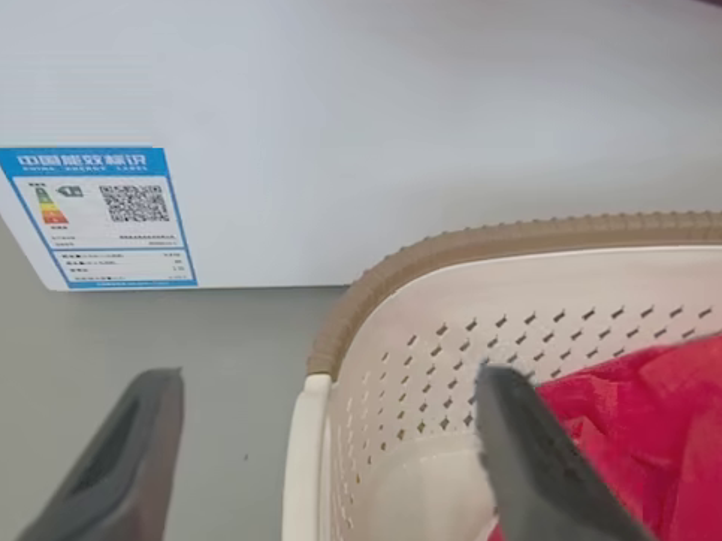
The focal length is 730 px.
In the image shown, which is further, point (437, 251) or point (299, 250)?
point (299, 250)

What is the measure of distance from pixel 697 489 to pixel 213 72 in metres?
0.246

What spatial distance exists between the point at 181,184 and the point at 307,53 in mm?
92

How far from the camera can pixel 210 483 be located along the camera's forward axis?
0.346m

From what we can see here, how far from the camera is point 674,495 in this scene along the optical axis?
0.296 meters

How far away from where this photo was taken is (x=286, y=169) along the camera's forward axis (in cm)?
31.5

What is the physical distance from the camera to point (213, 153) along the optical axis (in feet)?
1.006

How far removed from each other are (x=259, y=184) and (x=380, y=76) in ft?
0.258

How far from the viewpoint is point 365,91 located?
279 millimetres

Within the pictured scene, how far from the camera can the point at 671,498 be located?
0.297m

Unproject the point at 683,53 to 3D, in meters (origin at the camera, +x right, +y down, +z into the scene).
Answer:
(0.113, -0.076, 0.267)

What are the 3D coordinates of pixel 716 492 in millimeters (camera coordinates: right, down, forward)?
(138, 86, 281)

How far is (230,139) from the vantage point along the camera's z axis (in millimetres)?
301

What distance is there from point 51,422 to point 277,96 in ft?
0.668

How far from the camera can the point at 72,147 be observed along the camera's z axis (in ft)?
0.988

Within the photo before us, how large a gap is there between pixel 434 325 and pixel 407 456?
83 mm

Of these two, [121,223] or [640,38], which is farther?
[121,223]

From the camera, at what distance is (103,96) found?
280 millimetres

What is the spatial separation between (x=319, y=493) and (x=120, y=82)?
0.168 m

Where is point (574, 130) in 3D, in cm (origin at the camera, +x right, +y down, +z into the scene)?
(8.4, -5.5, 30.0)
